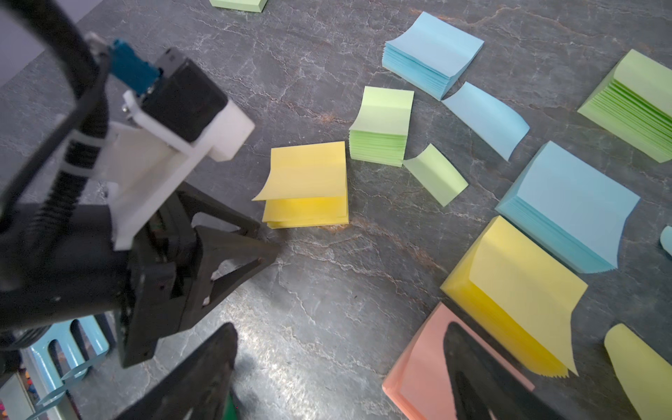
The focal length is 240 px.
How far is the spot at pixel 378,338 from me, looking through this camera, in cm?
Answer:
Estimated at 19.5 cm.
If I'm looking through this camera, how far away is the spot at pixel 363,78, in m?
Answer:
The depth is 0.267 m.
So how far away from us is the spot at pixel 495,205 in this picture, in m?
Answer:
That's 0.213 m.
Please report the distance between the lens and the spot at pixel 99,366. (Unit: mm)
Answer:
215 mm.
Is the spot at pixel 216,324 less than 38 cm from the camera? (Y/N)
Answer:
Y
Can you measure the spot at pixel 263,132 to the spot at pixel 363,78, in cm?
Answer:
It comes to 12.7 cm.
